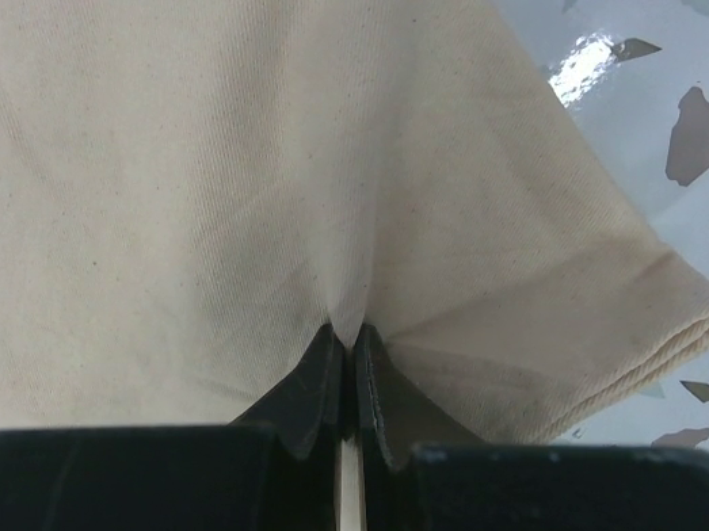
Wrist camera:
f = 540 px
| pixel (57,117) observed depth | 13cm |
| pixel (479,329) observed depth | 14cm |
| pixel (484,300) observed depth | 14cm |
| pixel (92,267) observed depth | 14cm |
